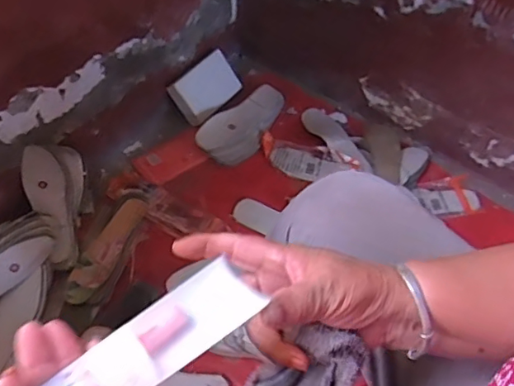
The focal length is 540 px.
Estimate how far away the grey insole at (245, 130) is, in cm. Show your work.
Opposite edges: (207, 153), (283, 96)
Actual size: about 20.3 cm
Size in pixels = sqrt((283 - 207)^2 + (153 - 96)^2) = 95 px
Distance from the camera = focal length * actual size / size in pixels = 540 * 20.3 / 95 = 115.4 cm
